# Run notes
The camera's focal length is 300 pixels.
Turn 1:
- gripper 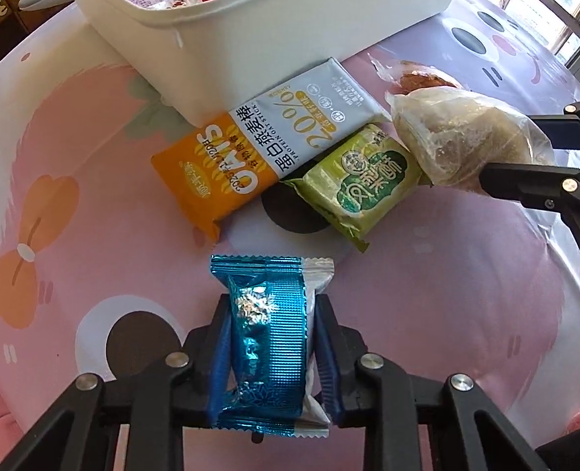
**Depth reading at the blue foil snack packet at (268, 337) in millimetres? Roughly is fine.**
~99 millimetres

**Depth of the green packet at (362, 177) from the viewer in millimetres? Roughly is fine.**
~138 millimetres

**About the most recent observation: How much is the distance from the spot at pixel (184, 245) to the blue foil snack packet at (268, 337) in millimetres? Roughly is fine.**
~69 millimetres

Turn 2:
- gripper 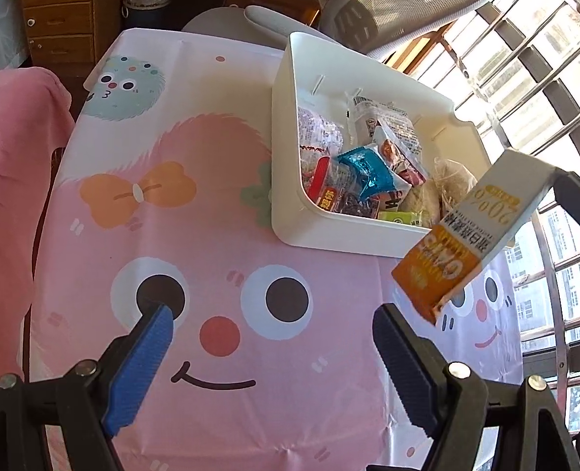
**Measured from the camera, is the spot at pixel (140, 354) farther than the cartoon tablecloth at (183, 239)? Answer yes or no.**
No

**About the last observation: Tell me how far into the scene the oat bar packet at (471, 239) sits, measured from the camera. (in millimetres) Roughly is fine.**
~144 millimetres

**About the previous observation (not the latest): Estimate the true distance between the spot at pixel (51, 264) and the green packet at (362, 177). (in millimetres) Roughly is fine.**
~176 millimetres

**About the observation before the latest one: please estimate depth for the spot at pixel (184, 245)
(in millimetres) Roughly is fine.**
~142 millimetres

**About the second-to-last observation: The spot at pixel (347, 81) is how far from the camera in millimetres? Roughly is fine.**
~152 millimetres

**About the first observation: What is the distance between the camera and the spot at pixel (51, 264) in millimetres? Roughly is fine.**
~133 millimetres

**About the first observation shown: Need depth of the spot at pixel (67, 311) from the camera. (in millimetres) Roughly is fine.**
~127 millimetres

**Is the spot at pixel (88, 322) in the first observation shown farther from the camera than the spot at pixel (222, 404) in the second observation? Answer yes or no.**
No

